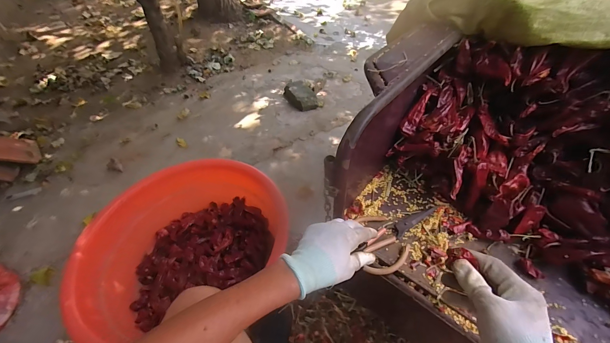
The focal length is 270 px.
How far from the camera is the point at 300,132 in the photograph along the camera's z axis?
1296 millimetres

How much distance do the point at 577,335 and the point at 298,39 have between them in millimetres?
1997

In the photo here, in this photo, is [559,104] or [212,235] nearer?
[559,104]

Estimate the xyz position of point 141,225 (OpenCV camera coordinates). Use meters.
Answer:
(-0.532, 0.176, 0.883)

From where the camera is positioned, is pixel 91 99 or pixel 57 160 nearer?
pixel 57 160

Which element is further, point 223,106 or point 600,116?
point 223,106

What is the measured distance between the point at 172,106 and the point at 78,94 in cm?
59.6

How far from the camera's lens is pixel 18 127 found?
4.833 ft

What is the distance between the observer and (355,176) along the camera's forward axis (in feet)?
1.825

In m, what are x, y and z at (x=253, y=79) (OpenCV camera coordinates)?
(-0.296, -0.532, 1.571)

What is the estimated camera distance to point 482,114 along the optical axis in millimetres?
501

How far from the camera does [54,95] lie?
5.100 feet

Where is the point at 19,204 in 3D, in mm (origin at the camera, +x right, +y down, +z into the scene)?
(-1163, 136, 1105)

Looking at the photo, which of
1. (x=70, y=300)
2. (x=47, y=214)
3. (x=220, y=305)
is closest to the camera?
(x=220, y=305)

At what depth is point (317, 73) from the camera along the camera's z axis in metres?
1.686

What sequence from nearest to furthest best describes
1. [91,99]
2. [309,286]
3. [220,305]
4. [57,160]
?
[220,305]
[309,286]
[57,160]
[91,99]

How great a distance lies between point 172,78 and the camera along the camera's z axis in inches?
63.95

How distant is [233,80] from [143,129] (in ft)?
1.858

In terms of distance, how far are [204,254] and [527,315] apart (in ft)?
2.547

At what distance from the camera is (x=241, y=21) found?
87.45 inches

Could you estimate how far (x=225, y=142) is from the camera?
4.104 ft

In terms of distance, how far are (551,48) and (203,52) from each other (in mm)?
1888

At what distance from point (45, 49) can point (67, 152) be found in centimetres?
125.7
